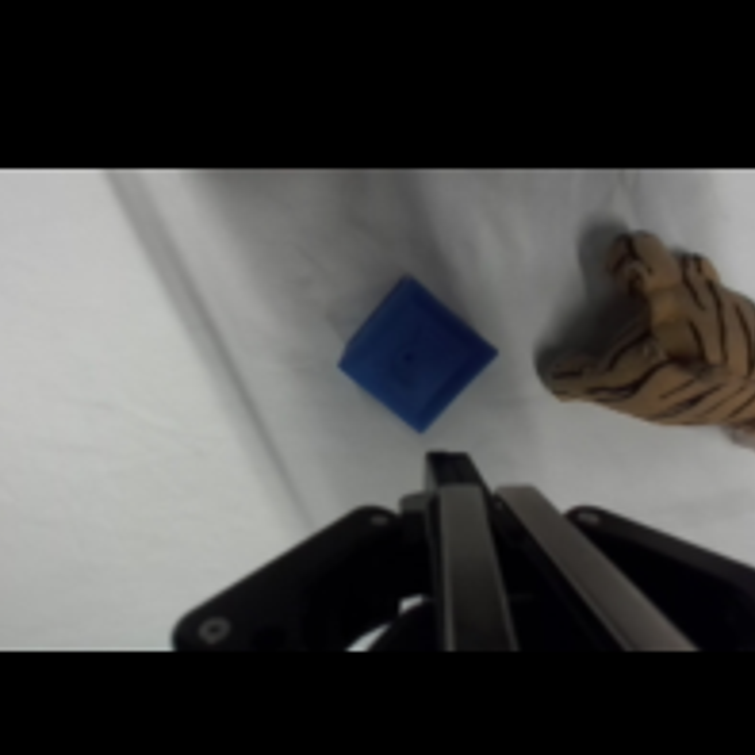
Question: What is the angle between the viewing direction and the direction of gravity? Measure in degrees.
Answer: 13

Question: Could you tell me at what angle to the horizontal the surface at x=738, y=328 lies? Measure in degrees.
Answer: 34

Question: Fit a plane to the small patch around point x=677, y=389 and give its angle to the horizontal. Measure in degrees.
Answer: 39

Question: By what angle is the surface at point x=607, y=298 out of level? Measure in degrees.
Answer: 0

